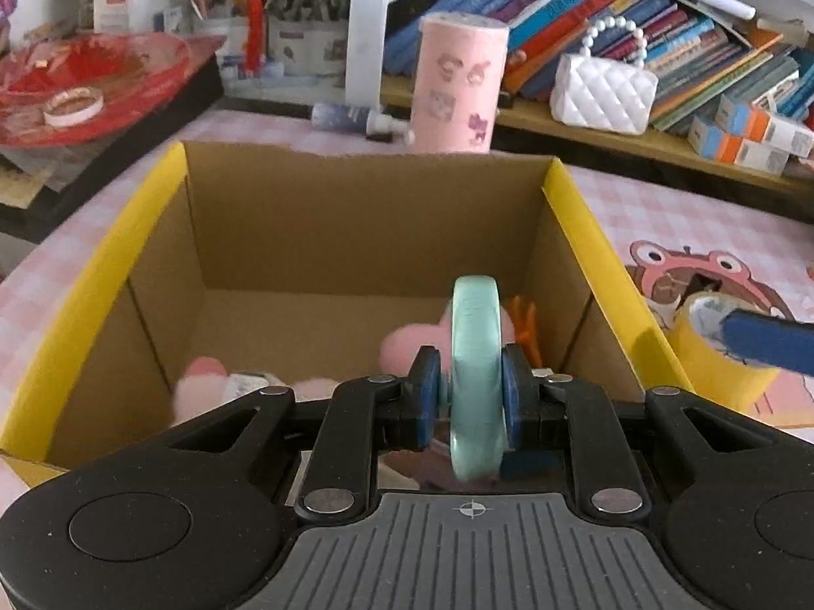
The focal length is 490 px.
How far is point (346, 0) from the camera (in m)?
0.676
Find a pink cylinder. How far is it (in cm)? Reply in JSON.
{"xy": [457, 81], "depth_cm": 42.9}
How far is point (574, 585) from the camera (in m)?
0.044
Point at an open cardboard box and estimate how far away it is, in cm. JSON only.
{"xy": [368, 206], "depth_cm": 29.4}
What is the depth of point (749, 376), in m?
0.284
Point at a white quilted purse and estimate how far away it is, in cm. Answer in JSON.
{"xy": [605, 94], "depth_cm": 55.4}
